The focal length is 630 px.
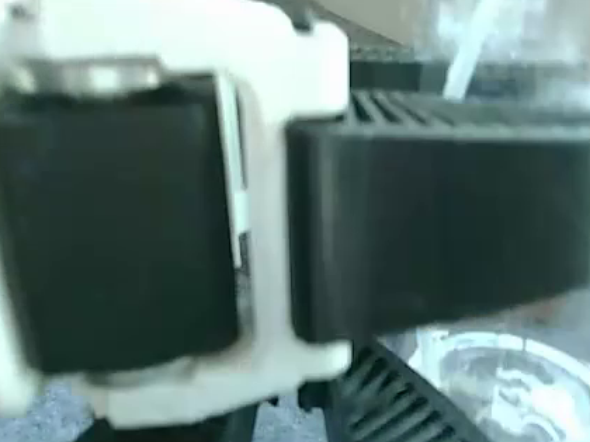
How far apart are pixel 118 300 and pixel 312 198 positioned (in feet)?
0.083

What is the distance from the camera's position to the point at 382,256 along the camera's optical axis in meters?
0.064

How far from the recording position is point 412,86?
13.0 centimetres

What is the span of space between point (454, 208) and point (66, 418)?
231mm

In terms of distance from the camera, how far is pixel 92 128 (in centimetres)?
6.3

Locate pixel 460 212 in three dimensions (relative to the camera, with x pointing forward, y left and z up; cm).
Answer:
(6.2, -1.7, 0.1)

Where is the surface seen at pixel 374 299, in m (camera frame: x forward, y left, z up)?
(0.066, -0.008, -0.008)

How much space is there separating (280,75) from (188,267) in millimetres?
23

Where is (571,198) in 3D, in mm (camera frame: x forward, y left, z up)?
(63, -28, 2)

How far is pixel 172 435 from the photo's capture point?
9.2cm

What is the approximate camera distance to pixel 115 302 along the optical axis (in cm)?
7.1

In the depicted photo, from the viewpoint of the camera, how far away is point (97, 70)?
62 mm

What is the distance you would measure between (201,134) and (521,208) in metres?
0.033

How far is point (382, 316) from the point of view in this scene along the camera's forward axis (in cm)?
6.6

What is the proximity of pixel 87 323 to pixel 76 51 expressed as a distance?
30 mm

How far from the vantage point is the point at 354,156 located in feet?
0.196

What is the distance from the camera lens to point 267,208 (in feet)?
0.217
